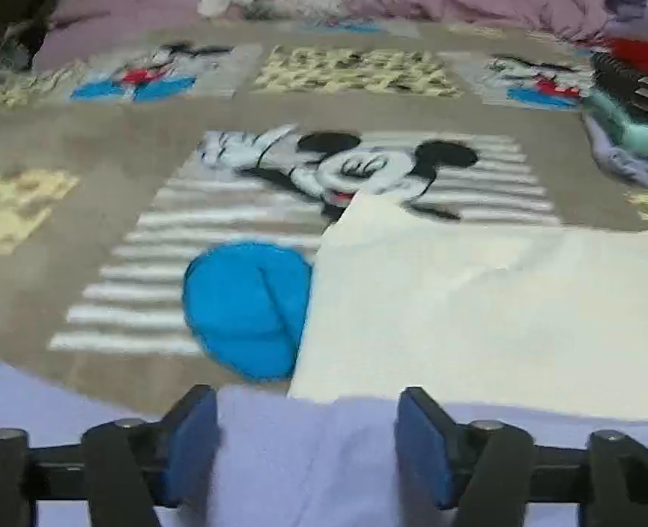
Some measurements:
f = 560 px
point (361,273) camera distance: 0.277 meters.
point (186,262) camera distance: 0.317 meters.
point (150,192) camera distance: 0.404 meters.
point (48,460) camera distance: 0.087 meters.
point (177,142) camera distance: 0.502 meters.
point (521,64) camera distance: 0.845 meters.
